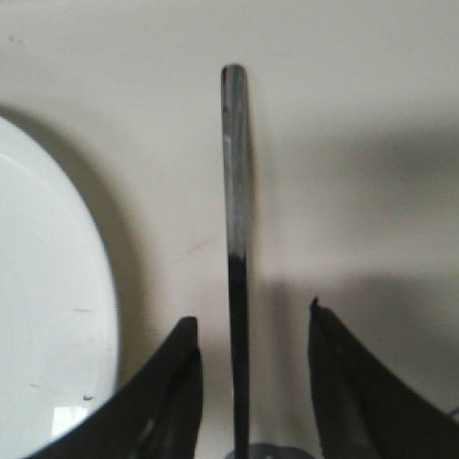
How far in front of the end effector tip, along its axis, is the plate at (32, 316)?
about 0.049 metres

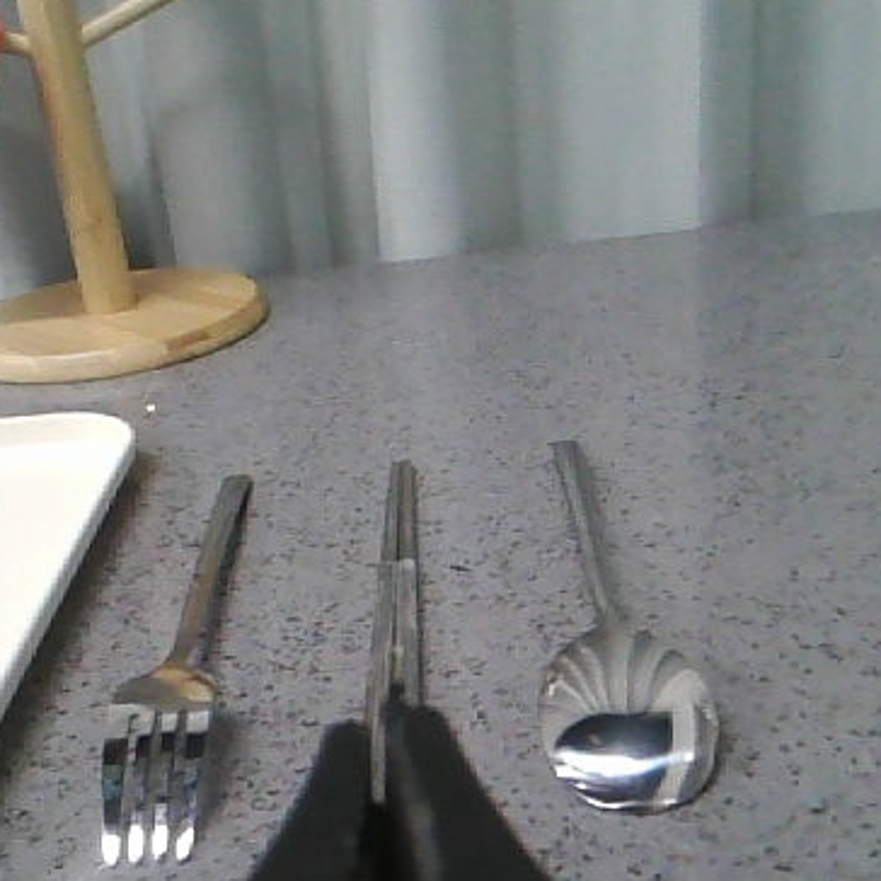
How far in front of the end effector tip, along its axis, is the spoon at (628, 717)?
about 0.122 metres

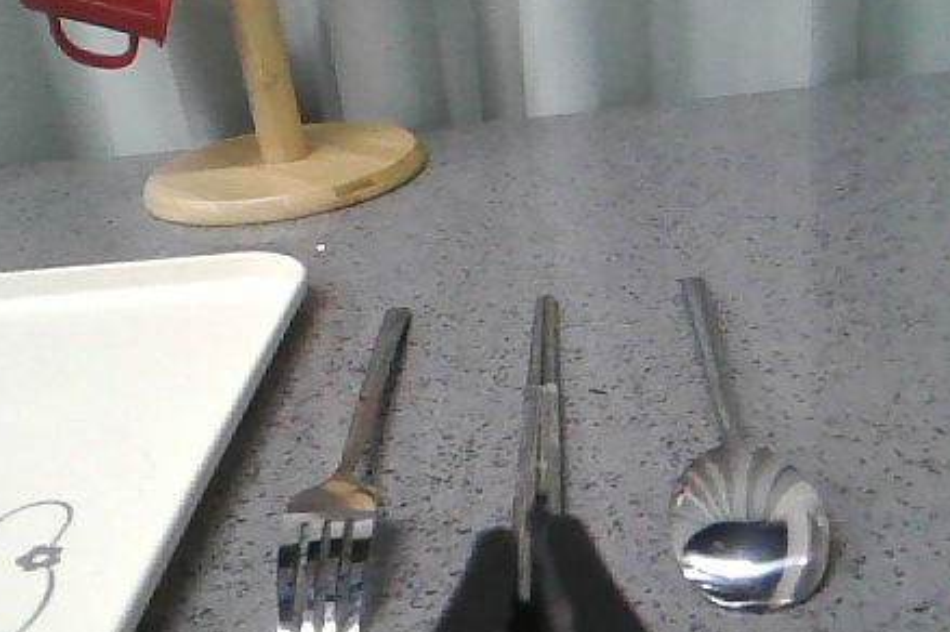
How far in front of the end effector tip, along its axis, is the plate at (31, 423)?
about 0.219 metres

